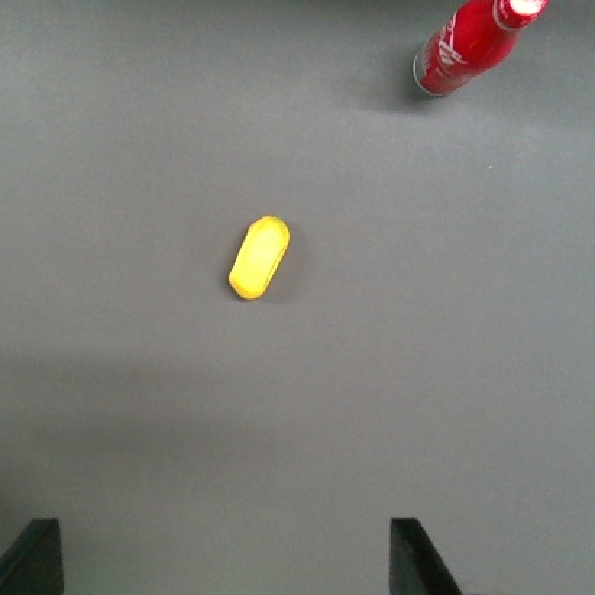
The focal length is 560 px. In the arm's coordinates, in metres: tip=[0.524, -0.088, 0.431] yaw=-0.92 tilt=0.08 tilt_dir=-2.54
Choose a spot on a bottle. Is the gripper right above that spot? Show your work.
Bottle: at (469, 44)
Going straight down, the gripper lands at: (248, 301)
Gap right in the image ≈ 0.170 m
Gap up in the image ≈ 0.208 m
Image right, in the arm's axes = (cos(yaw), sin(yaw)) = (cos(-0.92), sin(-0.92)) = (0.606, -0.796)
Image up, in the arm's axes = (-sin(yaw), cos(yaw)) = (0.796, 0.606)
Move = gap right × image right + gap up × image up = 0.170 × (0.606, -0.796) + 0.208 × (0.796, 0.606) = (0.269, -0.009) m
New position = tip + move = (0.524, -0.088) + (0.269, -0.009) = (0.793, -0.097) m
Distance to move = √(0.269² + (-0.009)²) = 0.269 m
Lined up (within 0.02 m)? 0.269 ≥ 0.02, so no
